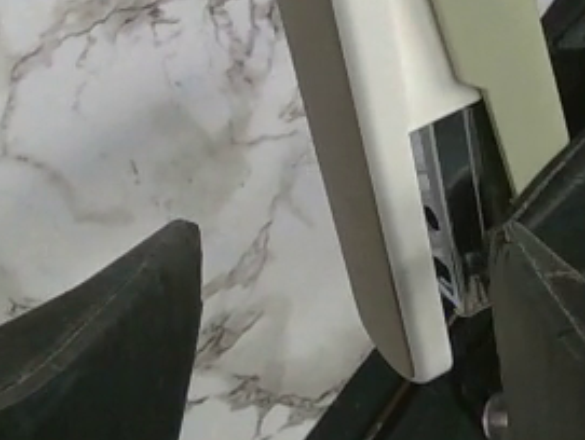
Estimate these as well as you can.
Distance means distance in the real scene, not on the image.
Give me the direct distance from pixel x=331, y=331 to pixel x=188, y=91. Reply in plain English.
The straight-line distance between pixel x=331, y=331 and pixel x=188, y=91 is 129 millimeters.
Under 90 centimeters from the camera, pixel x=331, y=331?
Yes
